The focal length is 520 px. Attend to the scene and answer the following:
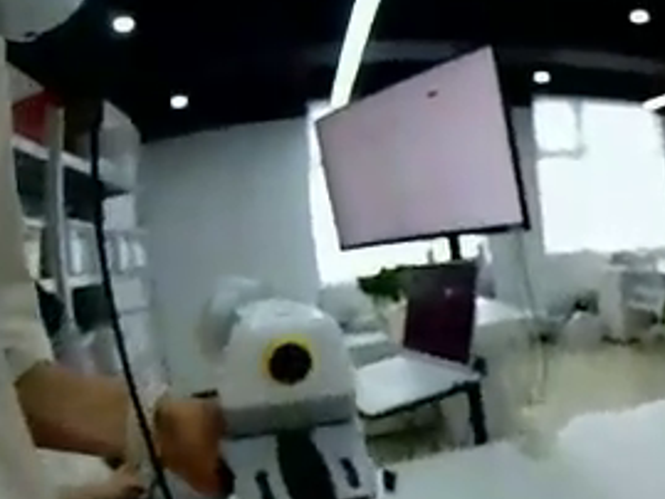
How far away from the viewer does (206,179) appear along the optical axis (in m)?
4.922

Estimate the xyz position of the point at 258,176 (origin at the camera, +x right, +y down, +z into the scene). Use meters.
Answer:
(-0.725, -0.686, 4.919)

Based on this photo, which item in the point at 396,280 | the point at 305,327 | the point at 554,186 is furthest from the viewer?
the point at 554,186

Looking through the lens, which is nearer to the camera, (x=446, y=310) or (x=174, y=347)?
(x=446, y=310)

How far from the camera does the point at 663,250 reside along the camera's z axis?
462.9cm

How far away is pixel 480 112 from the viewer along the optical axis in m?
0.928

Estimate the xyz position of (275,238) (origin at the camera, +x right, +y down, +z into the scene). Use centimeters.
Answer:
(-53.3, -11.1, 486.1)

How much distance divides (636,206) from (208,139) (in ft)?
14.573

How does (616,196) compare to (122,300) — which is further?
(616,196)

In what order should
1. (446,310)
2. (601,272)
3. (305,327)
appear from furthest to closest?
1. (601,272)
2. (446,310)
3. (305,327)

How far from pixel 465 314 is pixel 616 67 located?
13.972ft

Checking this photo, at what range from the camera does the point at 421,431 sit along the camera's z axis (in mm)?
2849

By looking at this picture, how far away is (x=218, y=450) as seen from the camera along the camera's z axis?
275 mm

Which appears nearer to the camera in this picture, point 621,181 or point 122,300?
point 122,300

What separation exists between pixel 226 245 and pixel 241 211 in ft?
1.112

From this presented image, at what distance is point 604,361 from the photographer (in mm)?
3880

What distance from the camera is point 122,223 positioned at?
360.4 centimetres

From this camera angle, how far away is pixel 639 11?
2829mm

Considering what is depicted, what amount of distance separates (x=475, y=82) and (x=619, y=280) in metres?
4.279

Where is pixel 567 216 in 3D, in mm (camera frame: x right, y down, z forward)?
(2359, -385, 4964)

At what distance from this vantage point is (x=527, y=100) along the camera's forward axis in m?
5.103

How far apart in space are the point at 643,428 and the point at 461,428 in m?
1.789

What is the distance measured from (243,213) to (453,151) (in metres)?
4.041
